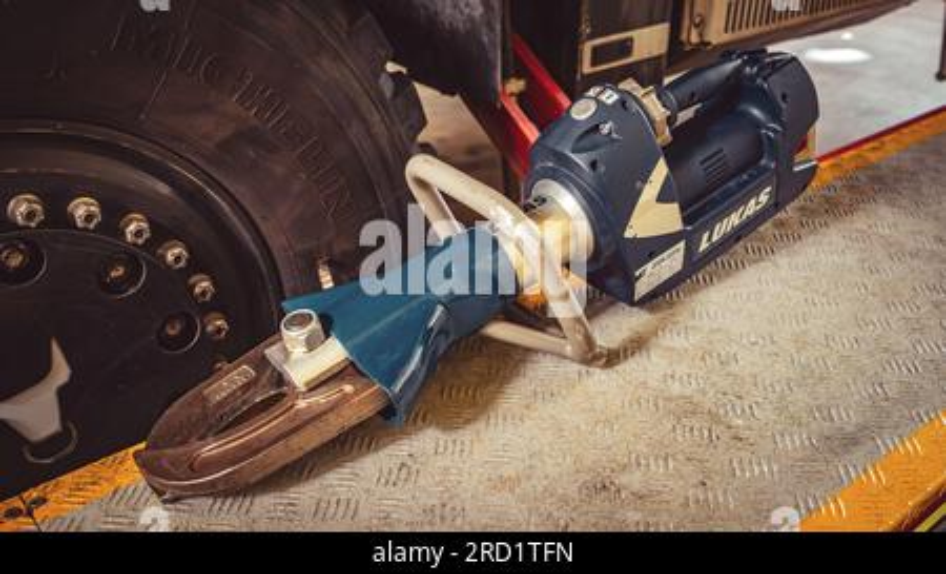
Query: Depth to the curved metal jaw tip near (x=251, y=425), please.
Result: roughly 1.12 metres
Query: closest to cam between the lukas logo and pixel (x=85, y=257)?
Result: pixel (x=85, y=257)
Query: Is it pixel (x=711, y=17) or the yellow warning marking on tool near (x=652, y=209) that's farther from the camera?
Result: pixel (x=711, y=17)
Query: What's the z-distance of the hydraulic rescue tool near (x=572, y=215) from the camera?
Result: roughly 1.23 metres
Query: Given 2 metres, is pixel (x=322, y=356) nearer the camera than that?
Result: yes
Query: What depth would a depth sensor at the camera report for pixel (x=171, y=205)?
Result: roughly 1.19 metres
